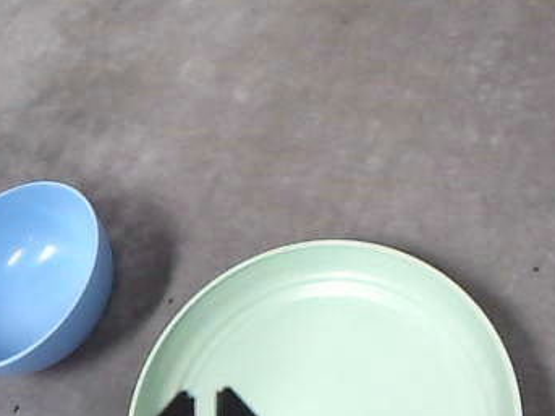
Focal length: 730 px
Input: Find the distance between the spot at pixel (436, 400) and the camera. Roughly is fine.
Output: 37 centimeters
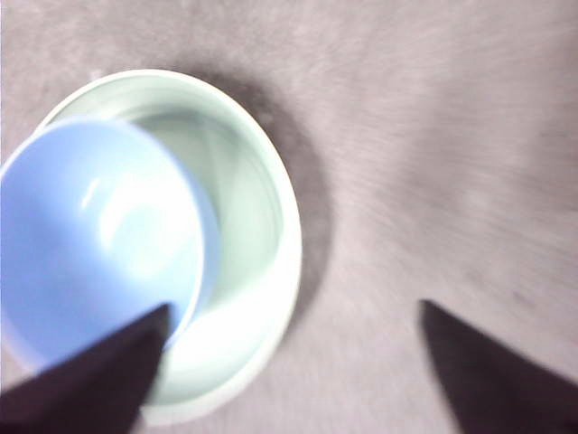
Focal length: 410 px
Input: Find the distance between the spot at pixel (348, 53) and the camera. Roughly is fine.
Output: 22 centimeters
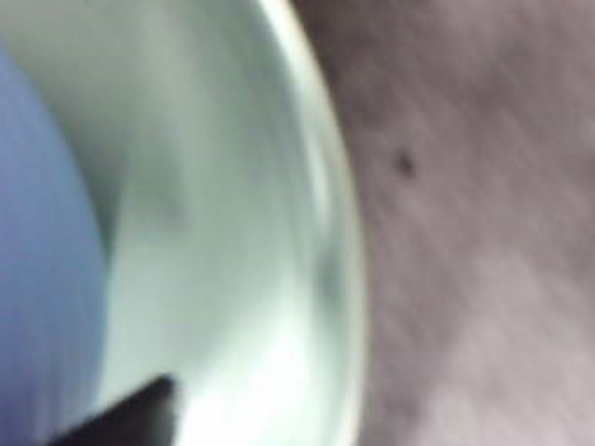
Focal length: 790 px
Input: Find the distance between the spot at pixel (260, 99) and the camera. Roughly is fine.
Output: 14 centimeters
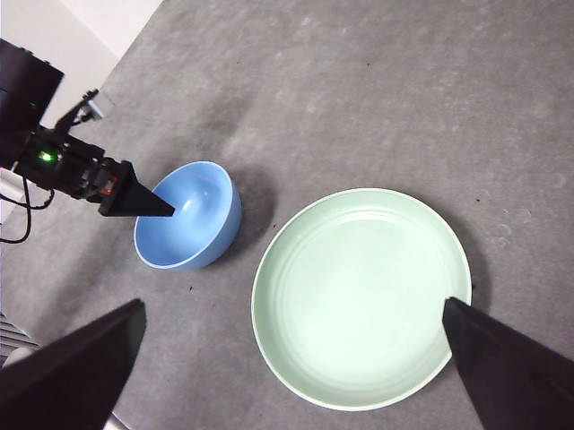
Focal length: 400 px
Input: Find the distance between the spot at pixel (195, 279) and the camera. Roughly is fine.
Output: 47 centimeters
